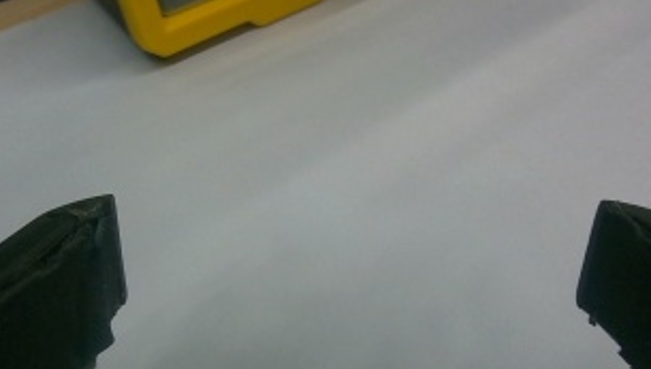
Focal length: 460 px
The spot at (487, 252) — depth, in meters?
Roughly 0.190 m

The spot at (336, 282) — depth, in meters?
Roughly 0.185 m

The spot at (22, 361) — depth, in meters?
Roughly 0.059 m

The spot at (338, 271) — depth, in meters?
Roughly 0.188 m

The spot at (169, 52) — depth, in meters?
Roughly 0.275 m

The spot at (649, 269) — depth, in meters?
Roughly 0.075 m

